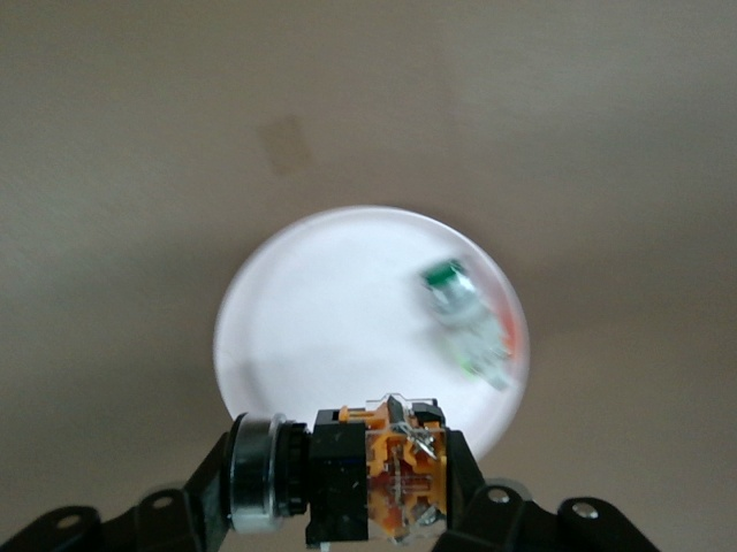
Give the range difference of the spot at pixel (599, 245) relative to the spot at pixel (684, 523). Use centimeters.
Approximately -4.7 centimeters.
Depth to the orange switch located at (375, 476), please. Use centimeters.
Approximately 12.6 centimeters.
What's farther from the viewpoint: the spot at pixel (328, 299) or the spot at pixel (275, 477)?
The spot at pixel (328, 299).
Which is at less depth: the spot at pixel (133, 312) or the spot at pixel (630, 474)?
The spot at pixel (133, 312).
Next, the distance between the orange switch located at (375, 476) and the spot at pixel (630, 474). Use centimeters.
Approximately 26.9 centimeters.
